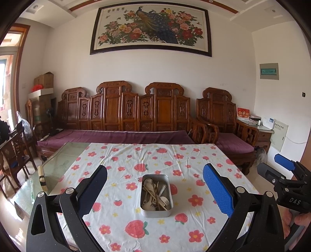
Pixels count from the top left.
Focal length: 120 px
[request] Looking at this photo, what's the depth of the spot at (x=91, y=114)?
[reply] roughly 1518 millimeters
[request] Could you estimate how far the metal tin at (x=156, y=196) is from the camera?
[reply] roughly 452 millimeters
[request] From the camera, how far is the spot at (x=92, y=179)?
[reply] roughly 82 millimeters
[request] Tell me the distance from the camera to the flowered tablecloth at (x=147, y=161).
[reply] roughly 735 millimeters
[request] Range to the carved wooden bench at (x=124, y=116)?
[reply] roughly 1537 millimeters
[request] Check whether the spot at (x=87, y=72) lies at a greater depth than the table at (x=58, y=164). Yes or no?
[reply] yes
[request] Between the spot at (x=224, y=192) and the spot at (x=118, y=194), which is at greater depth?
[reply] the spot at (x=118, y=194)
